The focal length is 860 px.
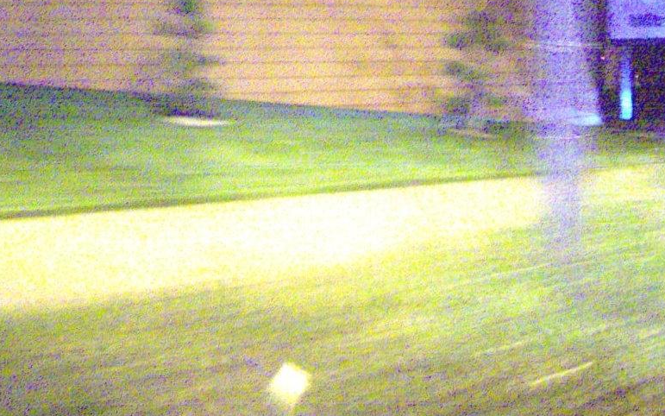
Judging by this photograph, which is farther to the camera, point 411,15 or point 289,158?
point 411,15

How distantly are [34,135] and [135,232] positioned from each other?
14.8 feet

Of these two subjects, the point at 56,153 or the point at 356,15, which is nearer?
the point at 56,153

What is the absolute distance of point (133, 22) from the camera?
1700 centimetres

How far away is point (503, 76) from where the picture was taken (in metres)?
20.7

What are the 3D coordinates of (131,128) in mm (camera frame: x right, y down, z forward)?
(-2907, -1110, 12261)

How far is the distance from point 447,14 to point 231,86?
573 cm

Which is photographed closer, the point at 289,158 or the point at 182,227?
the point at 182,227

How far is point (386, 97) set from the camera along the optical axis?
18.7 metres

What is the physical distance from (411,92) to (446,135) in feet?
13.2

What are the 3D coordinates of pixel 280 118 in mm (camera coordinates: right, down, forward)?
(-893, -1479, 14718)

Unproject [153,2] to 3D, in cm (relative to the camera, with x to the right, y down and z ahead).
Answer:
(-366, -405, 1711)

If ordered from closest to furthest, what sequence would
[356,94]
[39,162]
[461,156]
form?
1. [39,162]
2. [461,156]
3. [356,94]

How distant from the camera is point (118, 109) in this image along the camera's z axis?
13.7 meters

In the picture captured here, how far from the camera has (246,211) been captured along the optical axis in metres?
8.58

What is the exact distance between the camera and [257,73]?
1760 cm

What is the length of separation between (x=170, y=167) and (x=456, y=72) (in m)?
10.7

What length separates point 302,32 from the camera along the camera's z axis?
59.2ft

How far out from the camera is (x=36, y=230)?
284 inches

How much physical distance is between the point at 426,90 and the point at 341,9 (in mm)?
2626

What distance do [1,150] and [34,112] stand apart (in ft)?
8.39

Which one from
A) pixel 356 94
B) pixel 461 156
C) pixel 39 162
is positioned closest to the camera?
pixel 39 162

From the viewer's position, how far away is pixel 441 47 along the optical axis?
19.6 metres
